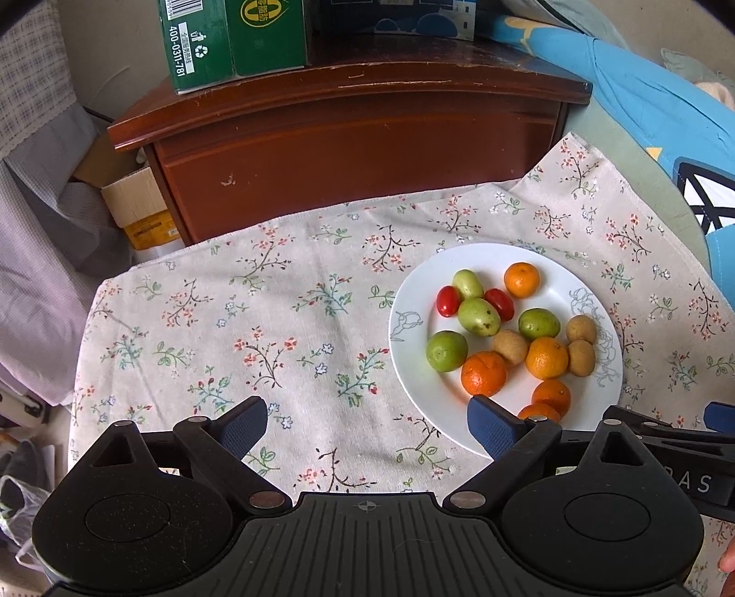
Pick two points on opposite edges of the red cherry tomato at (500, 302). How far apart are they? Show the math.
Actual size ≈ 3.0 cm
Endpoints: (489, 288), (512, 317)
Size in the image = sqrt((512 - 489)^2 + (317 - 288)^2) = 37 px
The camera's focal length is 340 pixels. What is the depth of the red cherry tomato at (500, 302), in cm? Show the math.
Depth = focal length * actual size / size in the image = 340 * 3.0 / 37 = 27.6 cm
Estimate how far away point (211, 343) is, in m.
0.271
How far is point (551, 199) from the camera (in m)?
0.359
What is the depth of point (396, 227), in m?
0.331
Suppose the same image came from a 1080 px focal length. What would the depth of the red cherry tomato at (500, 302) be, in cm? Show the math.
Depth = focal length * actual size / size in the image = 1080 * 3.0 / 37 = 87.6 cm
